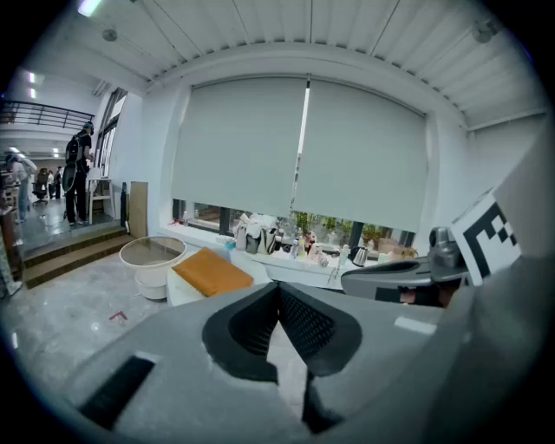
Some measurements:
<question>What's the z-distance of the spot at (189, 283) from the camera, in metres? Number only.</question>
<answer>0.74</answer>
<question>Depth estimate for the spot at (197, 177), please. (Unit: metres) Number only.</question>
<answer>1.50</answer>
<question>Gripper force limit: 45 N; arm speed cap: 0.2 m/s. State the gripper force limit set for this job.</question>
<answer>45 N</answer>
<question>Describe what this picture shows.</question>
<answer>A wide-angle view past a gripper's dark jaws shows a bright room with a large window covered by pale blinds, a cluttered windowsill, a round table, an orange cushion, and people in a raised area on the left.</answer>
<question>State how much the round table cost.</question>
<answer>The photo can't show what the table cost.</answer>
